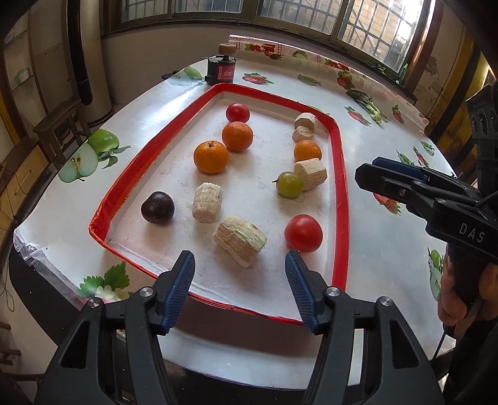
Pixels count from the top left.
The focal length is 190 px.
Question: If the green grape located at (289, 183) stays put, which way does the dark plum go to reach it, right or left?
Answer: right

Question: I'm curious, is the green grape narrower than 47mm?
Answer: yes

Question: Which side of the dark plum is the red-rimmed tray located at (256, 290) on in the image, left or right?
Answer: right

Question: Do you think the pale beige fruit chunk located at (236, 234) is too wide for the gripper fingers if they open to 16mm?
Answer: yes

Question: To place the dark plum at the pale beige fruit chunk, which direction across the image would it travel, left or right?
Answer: right

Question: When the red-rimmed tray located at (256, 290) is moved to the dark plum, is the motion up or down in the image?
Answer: up

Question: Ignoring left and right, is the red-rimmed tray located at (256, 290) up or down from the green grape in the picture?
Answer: down

